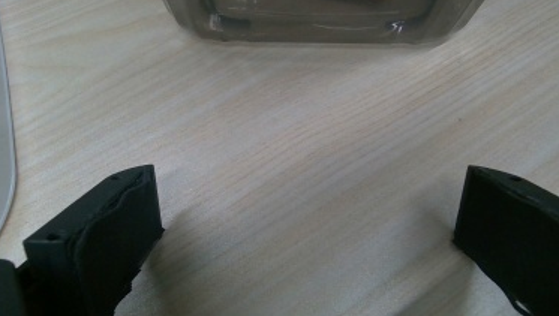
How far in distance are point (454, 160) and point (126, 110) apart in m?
0.121

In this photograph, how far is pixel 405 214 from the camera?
10.4 cm

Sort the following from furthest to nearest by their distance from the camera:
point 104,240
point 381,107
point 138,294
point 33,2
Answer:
point 33,2, point 381,107, point 138,294, point 104,240

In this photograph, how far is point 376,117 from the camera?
0.395 ft

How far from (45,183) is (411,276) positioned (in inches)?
4.87

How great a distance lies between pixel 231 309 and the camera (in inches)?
3.64

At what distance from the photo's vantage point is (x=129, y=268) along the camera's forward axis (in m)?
0.074

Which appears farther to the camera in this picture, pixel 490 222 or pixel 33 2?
pixel 33 2

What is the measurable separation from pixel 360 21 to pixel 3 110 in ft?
0.479

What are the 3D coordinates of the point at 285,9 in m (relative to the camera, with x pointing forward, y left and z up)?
(0.144, -0.003, 0.065)

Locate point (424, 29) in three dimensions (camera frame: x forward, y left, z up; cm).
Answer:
(13.7, -6.1, 5.4)

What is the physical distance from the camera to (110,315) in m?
0.067

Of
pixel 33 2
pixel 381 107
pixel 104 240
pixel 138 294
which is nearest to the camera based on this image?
pixel 104 240

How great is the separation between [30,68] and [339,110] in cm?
12.8

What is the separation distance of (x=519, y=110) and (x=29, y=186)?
0.584 feet

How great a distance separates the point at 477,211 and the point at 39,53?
172 mm

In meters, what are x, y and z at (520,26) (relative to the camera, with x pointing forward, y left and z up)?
(0.140, -0.104, 0.057)

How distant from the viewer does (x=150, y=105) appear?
0.125 m

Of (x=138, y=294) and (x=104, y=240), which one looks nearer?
(x=104, y=240)

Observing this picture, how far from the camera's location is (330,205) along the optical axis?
10.6 centimetres

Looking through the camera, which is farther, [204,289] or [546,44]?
[546,44]

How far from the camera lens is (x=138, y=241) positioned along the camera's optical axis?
7.8cm

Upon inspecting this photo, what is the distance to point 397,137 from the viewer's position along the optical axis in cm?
11.7
